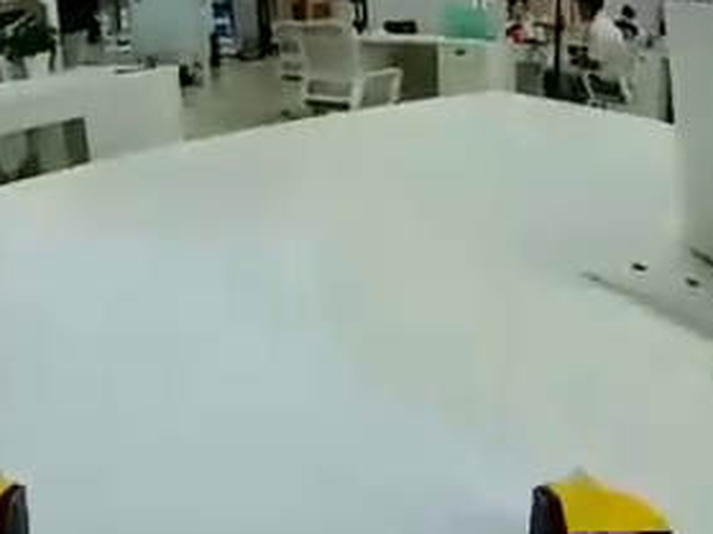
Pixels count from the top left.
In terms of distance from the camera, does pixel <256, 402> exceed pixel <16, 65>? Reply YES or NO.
NO.
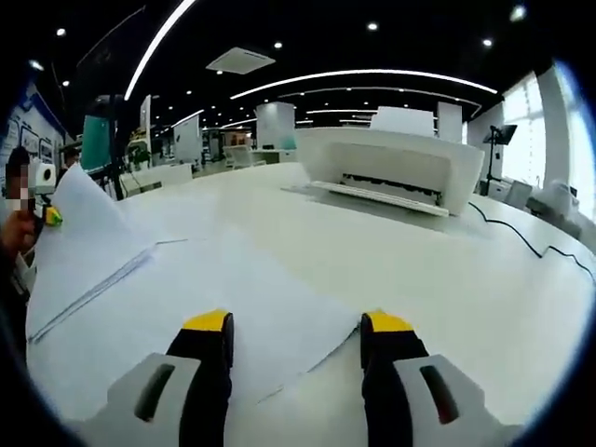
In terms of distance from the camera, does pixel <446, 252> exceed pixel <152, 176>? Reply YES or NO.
NO.
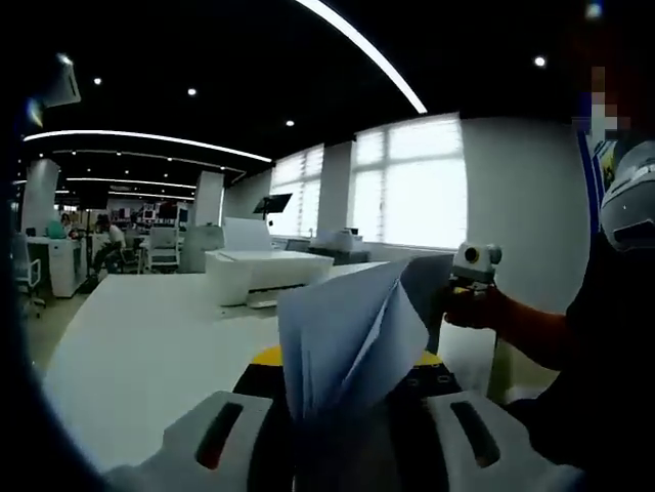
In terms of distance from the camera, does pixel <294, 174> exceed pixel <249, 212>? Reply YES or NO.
NO.
